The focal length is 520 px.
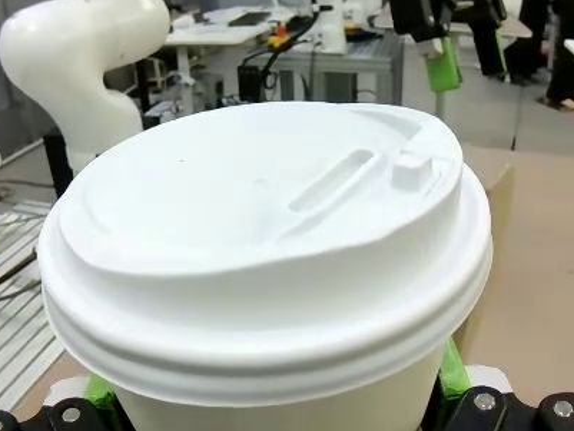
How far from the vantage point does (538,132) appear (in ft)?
10.106

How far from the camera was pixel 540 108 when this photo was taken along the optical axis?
11.610 ft

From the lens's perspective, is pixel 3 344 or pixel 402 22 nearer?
pixel 402 22

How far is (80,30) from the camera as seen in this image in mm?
574

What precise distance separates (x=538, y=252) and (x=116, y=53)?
0.562 metres

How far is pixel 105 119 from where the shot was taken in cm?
64.5

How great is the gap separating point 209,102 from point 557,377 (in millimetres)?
2176

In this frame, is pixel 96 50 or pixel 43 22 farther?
pixel 96 50

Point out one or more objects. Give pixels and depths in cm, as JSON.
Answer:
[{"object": "cup", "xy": [264, 295], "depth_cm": 7.1}]

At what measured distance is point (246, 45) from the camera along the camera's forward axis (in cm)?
217.0

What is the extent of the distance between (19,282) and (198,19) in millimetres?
2173

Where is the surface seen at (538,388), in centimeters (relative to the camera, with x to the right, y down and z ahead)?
(19.4, 13.3, 35.5)

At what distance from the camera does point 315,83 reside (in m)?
2.086

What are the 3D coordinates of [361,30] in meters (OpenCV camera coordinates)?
(0.369, -0.890, 2.416)

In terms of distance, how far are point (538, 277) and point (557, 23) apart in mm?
3959

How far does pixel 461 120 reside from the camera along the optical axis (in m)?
3.276

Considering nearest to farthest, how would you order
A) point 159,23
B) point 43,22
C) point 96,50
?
1. point 43,22
2. point 96,50
3. point 159,23

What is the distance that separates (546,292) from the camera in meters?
0.455
